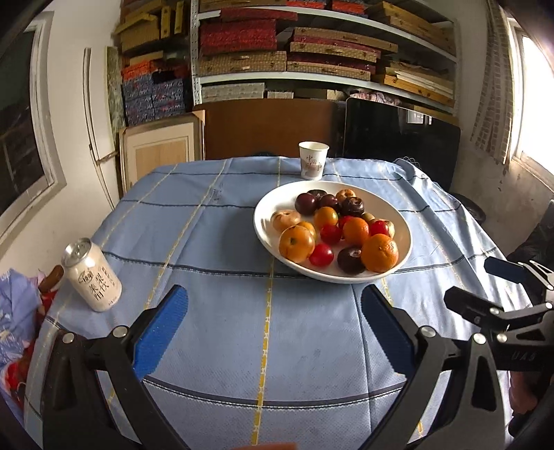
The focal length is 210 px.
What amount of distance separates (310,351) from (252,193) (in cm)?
34.3

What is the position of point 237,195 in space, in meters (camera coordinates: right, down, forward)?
(-0.079, -0.071, 0.450)

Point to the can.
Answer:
[92, 275]

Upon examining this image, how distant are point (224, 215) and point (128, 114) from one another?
1490mm

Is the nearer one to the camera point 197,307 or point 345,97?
point 197,307

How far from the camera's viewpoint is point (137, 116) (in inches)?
45.90

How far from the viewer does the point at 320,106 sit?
1.129 metres

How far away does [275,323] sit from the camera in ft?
0.732

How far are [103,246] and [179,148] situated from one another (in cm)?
106.3

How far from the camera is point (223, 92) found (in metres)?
1.118

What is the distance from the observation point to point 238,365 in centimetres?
18.3

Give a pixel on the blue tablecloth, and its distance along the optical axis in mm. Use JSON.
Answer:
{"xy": [222, 242], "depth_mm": 330}

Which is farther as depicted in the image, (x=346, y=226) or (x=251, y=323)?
(x=346, y=226)

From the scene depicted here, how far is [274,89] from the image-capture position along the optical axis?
3.843 feet

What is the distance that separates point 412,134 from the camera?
108.5cm

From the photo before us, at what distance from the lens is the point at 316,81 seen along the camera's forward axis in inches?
44.56

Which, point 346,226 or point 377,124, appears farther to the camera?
point 377,124

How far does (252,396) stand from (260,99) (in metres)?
1.346

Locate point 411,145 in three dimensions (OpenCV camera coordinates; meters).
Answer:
(0.919, -0.553, 1.125)
